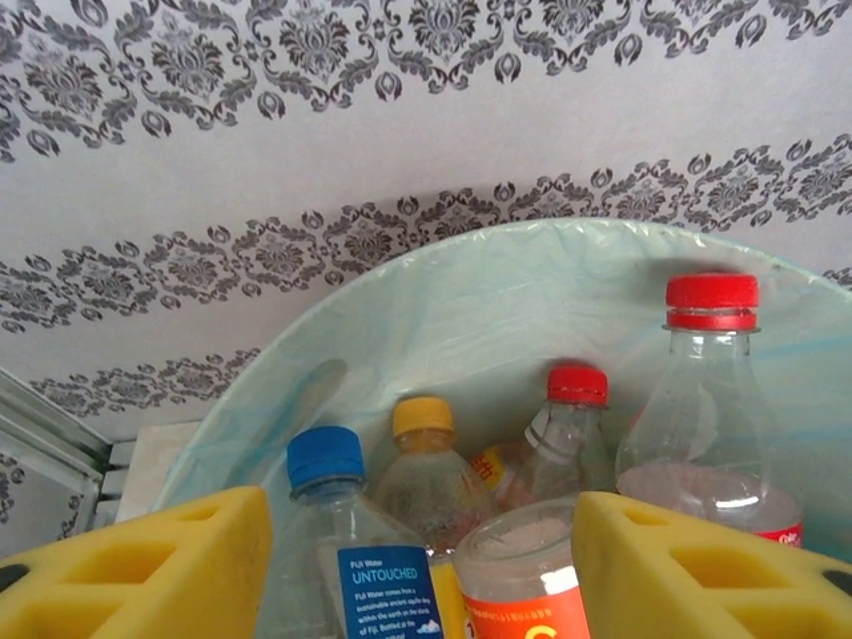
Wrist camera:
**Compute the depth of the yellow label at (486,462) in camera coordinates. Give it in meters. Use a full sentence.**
The yellow label at (486,462) appears at a camera distance of 0.307 m.

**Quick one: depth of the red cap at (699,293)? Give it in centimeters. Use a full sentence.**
The red cap at (699,293) has a depth from the camera of 18.7 cm.

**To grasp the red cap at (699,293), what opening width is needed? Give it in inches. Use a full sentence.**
From the image, the width of the red cap at (699,293) is estimated at 0.8 in.

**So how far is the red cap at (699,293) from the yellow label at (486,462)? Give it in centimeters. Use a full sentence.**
Taking depth into account, the red cap at (699,293) and the yellow label at (486,462) are 16.3 cm apart.

